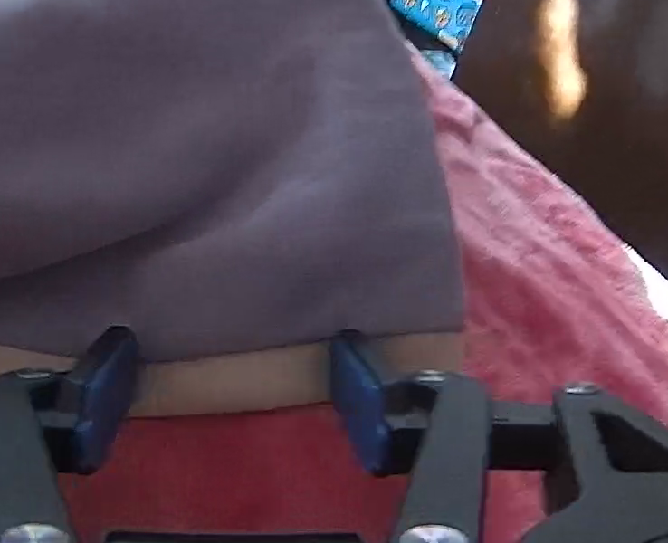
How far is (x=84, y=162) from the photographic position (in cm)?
14.6

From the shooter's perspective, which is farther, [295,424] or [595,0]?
[595,0]

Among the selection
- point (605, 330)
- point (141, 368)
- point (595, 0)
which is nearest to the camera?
point (141, 368)

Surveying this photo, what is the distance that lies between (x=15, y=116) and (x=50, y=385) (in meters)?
0.073

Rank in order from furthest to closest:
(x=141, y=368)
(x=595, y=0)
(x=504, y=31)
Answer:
(x=504, y=31), (x=595, y=0), (x=141, y=368)

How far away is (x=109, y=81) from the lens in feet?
0.509

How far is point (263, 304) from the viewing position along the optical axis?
152 millimetres

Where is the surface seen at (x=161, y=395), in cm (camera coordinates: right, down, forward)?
(-3.8, 2.8, 14.5)

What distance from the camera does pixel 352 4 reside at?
0.198 meters

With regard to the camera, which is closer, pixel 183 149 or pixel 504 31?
pixel 183 149

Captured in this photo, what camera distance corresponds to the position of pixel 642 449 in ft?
0.285

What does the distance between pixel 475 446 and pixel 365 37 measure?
14.4 cm

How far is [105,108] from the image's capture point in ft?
0.500

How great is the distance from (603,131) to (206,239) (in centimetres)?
69.1

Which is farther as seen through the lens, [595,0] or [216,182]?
[595,0]

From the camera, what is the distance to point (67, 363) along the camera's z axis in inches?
5.51

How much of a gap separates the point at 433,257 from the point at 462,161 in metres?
0.129

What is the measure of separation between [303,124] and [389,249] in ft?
0.137

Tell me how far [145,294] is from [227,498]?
0.050 meters

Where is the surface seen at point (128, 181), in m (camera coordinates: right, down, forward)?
(-0.048, -0.021, 0.151)

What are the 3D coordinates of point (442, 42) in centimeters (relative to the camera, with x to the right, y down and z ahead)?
(21.0, -41.8, 119.8)

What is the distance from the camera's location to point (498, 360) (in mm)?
193

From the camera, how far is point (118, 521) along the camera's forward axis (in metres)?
0.133
